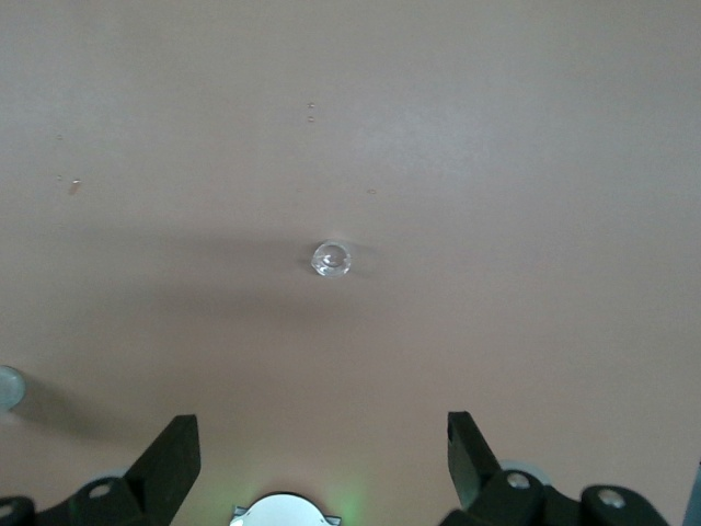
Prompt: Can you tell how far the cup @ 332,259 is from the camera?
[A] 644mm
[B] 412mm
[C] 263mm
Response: A

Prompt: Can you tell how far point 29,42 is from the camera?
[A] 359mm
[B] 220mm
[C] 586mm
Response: C

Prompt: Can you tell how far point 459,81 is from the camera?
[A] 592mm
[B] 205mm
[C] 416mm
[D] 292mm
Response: A

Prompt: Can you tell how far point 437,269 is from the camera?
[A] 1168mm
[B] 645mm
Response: B

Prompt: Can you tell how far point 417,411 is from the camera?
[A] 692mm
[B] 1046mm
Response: A

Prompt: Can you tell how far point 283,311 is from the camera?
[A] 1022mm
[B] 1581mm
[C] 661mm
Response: C

